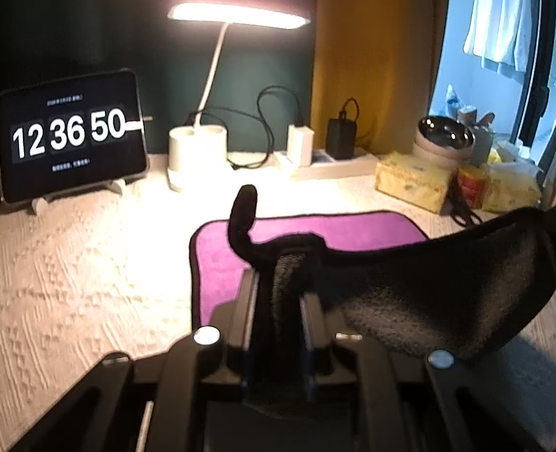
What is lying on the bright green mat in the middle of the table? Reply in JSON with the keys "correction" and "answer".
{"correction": "The mat is purple with a dark edge, not green.", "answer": "A piece of dark, soft-looking fabric is in front of and over it."}

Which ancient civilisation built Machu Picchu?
The Inca

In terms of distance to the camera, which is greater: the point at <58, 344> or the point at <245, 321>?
point at <58, 344>

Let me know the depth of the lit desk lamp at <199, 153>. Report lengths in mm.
441

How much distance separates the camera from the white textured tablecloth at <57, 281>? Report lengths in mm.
248

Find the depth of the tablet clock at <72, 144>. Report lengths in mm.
361

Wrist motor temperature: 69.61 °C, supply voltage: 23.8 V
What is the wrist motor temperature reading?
69.61 °C

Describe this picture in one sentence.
A dark gripper is at a piece of black fabric above a purple mat on a pale textured table, with a digital clock display, a lamp, plugs and some small household items behind it.

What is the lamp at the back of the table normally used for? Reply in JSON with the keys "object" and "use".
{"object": "lamp", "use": "lighting up a desk or table"}

